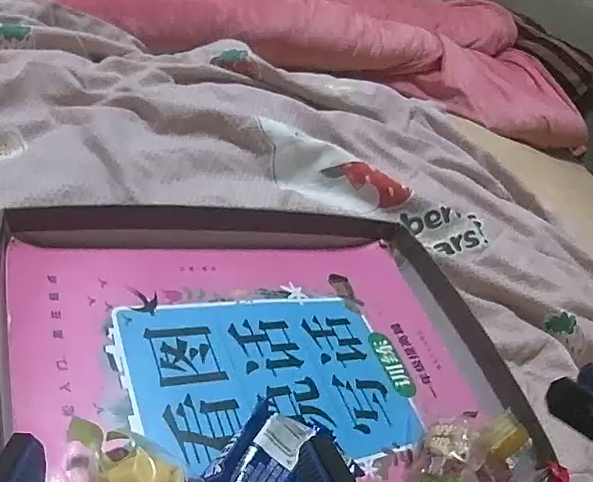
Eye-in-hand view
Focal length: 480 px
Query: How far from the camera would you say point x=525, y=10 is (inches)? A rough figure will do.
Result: 64 in
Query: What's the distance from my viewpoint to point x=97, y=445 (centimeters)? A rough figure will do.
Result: 16 cm
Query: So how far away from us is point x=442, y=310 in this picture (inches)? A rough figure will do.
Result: 14 in
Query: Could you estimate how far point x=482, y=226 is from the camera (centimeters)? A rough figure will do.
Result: 49 cm
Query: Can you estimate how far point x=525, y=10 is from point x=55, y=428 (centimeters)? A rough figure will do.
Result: 206 cm
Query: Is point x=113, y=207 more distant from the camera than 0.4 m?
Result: no
